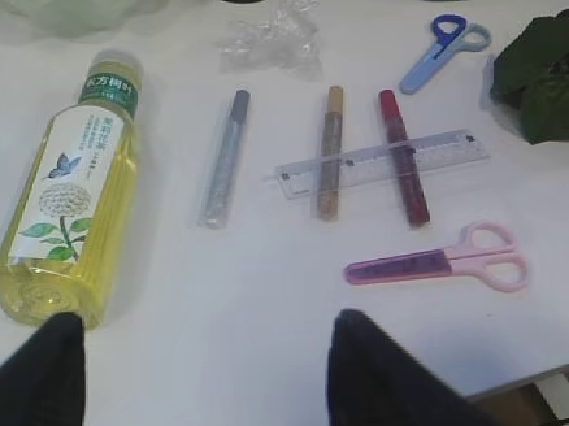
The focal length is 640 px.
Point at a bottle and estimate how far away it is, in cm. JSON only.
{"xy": [55, 265], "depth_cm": 33.9}
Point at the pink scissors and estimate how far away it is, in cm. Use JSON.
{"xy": [468, 259], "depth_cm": 42.6}
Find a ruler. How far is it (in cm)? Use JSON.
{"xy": [456, 148], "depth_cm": 48.1}
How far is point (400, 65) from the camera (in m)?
0.553
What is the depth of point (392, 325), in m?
0.397
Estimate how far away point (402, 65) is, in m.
0.554
